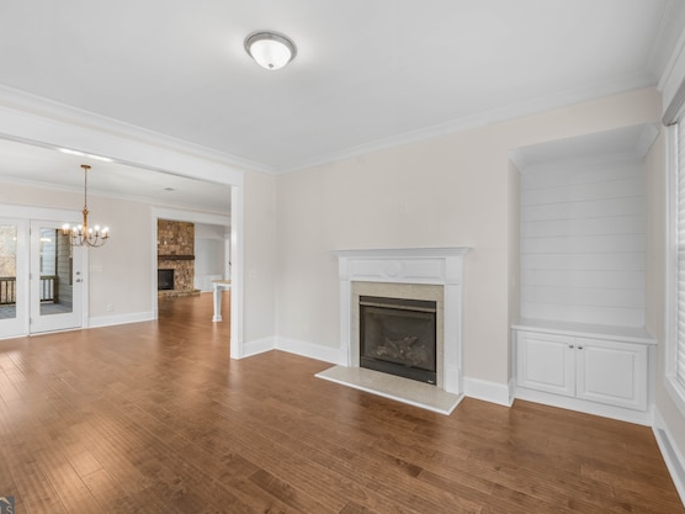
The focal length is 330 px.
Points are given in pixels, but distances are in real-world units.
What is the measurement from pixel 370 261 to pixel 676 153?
2680mm

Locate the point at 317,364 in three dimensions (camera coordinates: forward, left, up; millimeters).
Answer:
(4315, 343, -1425)

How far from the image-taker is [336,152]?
4.31m

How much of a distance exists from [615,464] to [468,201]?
2.33 metres

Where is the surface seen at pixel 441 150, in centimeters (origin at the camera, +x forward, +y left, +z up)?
(355, -105, 113)

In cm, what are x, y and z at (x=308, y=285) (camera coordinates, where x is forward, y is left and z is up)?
(472, 50, -41)

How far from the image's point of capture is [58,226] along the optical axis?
6.02 metres

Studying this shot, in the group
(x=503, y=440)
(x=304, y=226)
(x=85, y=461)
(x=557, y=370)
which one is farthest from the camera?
(x=304, y=226)

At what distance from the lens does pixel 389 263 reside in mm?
3837

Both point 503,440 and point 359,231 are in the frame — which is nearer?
point 503,440

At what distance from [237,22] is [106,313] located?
22.5 ft

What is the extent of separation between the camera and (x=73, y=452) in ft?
7.30

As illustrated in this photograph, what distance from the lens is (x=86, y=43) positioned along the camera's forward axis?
2.10m

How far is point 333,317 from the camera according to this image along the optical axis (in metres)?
4.45

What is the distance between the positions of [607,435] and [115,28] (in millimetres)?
4493

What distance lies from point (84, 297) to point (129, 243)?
4.58 feet

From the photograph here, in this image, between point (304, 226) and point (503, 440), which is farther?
point (304, 226)

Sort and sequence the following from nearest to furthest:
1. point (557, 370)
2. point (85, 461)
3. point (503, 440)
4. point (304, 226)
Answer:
point (85, 461), point (503, 440), point (557, 370), point (304, 226)

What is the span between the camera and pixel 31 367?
3950 millimetres

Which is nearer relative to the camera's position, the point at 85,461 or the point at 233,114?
the point at 85,461

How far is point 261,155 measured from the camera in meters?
4.44

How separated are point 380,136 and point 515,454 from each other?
127 inches

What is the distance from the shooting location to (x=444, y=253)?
3.42 m
